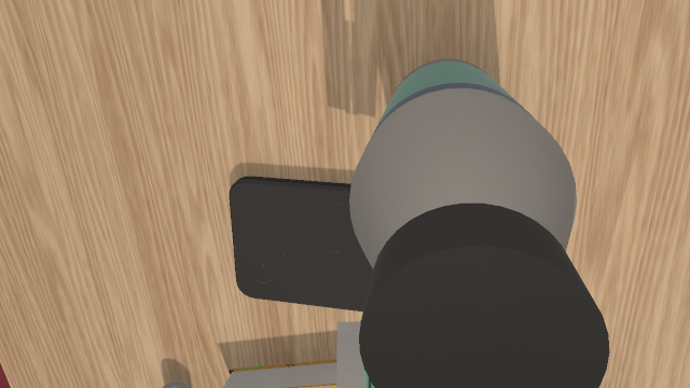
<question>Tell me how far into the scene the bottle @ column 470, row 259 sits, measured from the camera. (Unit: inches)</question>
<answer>2.0 in.</answer>
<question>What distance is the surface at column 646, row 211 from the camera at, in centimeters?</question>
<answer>19.5 cm.</answer>
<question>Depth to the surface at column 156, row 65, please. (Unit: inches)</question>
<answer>8.3 in.</answer>
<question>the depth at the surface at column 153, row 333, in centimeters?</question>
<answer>27.3 cm.</answer>
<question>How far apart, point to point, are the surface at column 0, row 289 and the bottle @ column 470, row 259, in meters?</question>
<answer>0.334 m.</answer>
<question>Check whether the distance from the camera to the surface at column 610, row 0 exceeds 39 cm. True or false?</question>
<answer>False.</answer>
